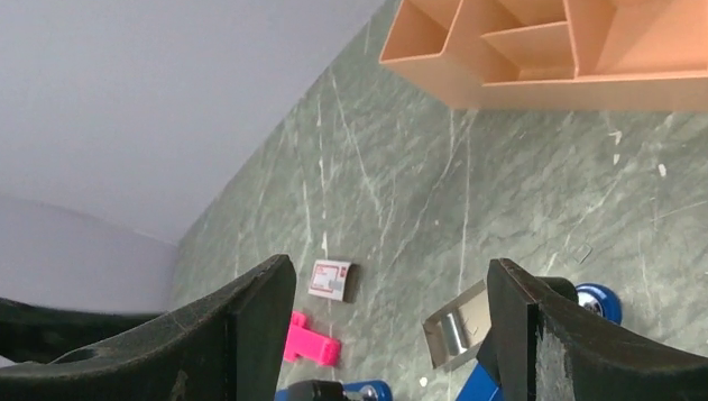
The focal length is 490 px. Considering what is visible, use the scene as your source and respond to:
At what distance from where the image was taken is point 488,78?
0.36 metres

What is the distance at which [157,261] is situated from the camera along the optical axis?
1022mm

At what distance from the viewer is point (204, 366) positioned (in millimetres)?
89

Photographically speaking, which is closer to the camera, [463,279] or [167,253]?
[463,279]

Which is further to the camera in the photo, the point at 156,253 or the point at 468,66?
the point at 156,253

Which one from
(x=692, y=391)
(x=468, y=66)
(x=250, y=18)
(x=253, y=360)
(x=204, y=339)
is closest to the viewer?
(x=692, y=391)

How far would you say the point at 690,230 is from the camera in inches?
9.68

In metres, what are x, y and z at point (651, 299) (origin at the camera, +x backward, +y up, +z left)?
(-0.251, -0.055, -0.165)

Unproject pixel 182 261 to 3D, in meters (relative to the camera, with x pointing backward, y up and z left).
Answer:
(-0.975, -0.117, 0.326)

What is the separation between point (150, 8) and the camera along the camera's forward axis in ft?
2.12

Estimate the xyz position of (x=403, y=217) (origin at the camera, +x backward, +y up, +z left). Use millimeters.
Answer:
(-458, -16, -48)

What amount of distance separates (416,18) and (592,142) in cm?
18.6

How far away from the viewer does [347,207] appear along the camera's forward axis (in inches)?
21.47

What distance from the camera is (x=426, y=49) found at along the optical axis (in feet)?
1.39

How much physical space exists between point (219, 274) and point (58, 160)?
0.33 m

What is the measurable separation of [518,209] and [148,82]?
1.945 feet

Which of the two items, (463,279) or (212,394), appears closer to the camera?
(212,394)

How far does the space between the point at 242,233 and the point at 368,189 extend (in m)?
0.31

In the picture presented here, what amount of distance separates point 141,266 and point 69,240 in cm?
13.0

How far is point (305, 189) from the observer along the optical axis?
644mm

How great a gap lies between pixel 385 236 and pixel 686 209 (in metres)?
0.27

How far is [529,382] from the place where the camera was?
9.6cm

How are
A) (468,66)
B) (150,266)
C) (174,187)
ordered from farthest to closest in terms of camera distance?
1. (150,266)
2. (174,187)
3. (468,66)
